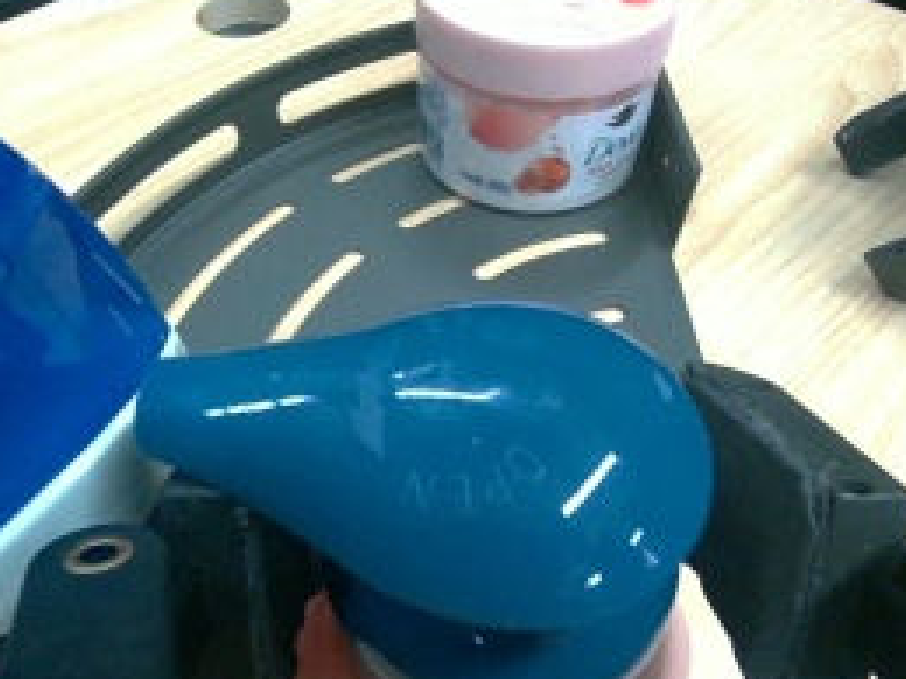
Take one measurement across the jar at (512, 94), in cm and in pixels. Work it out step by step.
Physical size ≈ 8.3 cm
Edges: (421, 94), (648, 94)
Size in pixels = 648 - 421 = 227 px
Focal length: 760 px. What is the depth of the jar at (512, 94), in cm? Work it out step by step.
Distance = focal length * physical size / size in pixels = 760 * 8.3 / 227 = 27.8 cm
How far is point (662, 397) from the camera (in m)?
0.061
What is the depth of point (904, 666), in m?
0.069
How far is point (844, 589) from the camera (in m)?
0.074
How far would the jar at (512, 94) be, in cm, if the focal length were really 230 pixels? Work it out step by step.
Distance = focal length * physical size / size in pixels = 230 * 8.3 / 227 = 8.4 cm
